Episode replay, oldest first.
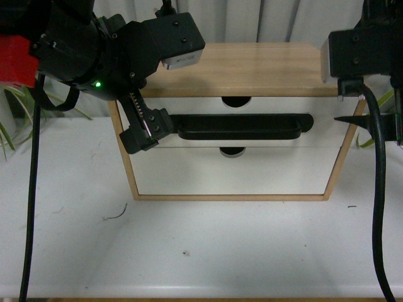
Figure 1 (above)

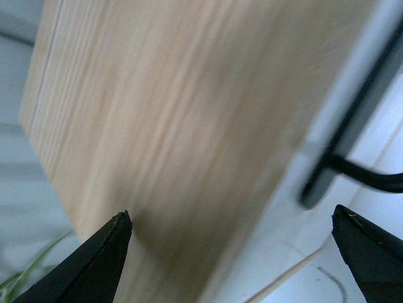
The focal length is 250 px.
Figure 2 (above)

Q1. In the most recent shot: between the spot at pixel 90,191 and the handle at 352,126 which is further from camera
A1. the spot at pixel 90,191

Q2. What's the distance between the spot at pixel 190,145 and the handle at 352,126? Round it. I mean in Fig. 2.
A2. 0.06 m

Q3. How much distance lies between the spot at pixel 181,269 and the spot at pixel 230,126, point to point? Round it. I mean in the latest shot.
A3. 0.05 m

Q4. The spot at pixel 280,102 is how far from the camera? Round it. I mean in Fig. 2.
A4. 0.07 m

